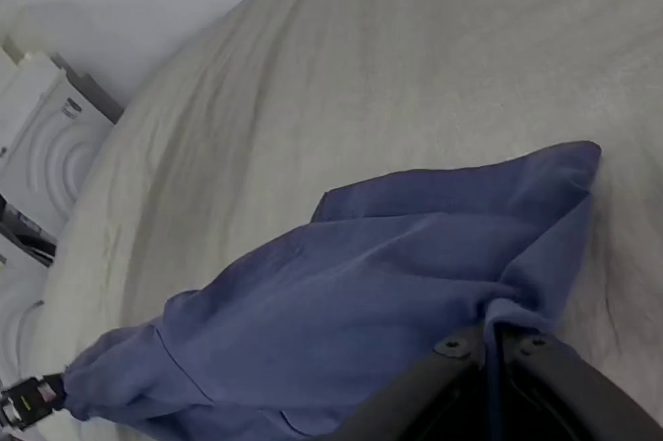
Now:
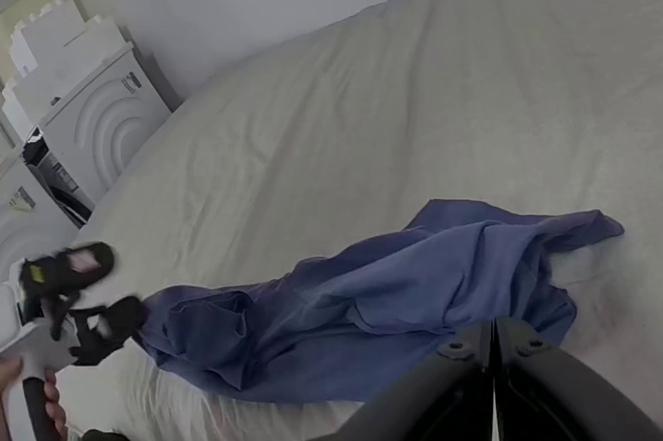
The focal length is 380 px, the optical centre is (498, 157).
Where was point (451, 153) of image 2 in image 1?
[279, 157]
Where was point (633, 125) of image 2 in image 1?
[476, 92]
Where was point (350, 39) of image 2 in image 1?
[245, 16]
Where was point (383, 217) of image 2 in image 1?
[218, 247]
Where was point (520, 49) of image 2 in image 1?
out of view
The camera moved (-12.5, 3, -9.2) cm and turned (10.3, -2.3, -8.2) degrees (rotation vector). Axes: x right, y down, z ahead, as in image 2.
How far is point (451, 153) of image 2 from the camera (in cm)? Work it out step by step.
In image 1: (279, 157)
Lens distortion: too large to triangulate
Depth ≈ 37.8 cm
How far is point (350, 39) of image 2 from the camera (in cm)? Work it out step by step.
In image 1: (245, 16)
Lens distortion: too large to triangulate
Depth ≈ 82.3 cm
